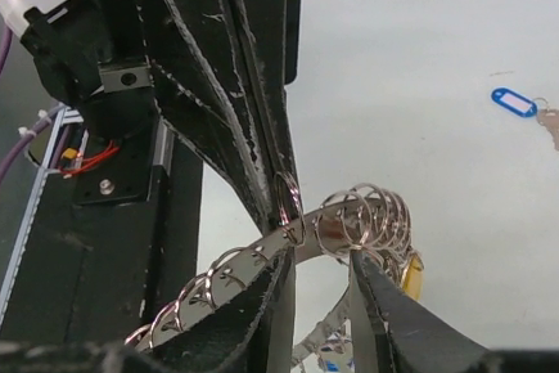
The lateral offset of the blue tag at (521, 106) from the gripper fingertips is nineteen centimetres right.
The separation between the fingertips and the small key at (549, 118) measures forty-one centimetres.
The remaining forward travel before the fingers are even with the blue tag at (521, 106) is thirty centimetres.
